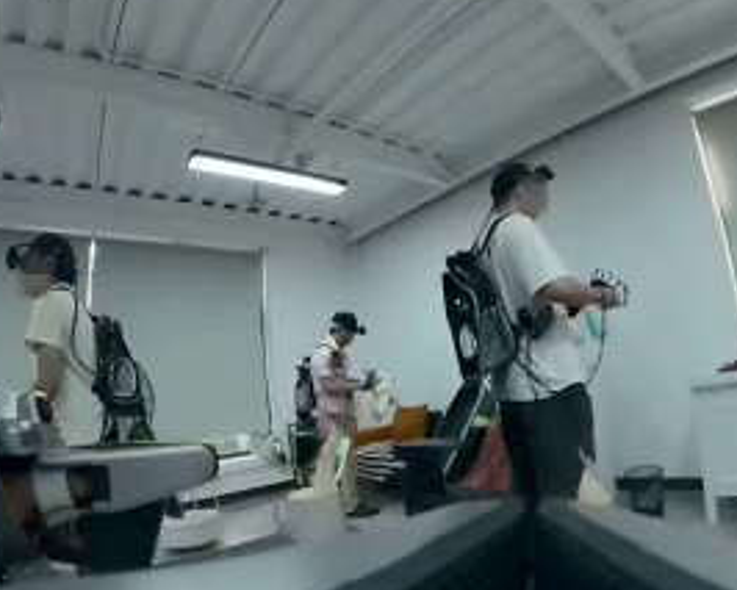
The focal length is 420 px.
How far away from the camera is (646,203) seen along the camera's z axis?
243.3 centimetres

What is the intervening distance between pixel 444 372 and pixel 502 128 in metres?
2.356

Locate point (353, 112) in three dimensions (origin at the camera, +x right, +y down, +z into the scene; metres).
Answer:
(-0.170, -1.356, 3.112)

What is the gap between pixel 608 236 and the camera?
2.683m

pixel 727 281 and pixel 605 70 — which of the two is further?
pixel 605 70

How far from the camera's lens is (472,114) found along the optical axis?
3.116 metres

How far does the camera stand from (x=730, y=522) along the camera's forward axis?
1.435 meters

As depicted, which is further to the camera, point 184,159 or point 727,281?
point 184,159

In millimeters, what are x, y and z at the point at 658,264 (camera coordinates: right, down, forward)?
(1926, -212, 2355)

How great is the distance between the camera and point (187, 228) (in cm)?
455.5

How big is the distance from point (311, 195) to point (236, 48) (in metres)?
2.162

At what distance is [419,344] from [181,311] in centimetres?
250.6

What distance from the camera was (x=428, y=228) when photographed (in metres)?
4.360

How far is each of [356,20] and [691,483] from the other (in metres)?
3.585

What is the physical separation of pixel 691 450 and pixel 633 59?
2743 mm

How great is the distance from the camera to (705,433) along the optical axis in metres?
1.585

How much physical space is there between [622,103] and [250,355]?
440.9 cm

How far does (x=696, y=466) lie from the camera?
2.026 metres

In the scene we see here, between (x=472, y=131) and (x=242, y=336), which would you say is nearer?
(x=472, y=131)

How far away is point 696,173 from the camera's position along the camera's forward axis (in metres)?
2.122

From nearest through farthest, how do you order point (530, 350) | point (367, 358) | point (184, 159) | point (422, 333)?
point (530, 350) → point (184, 159) → point (422, 333) → point (367, 358)

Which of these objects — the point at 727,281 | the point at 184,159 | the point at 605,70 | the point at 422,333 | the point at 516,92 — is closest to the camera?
the point at 727,281

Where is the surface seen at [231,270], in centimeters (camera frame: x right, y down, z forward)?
(-151.0, -26.5, 485.6)
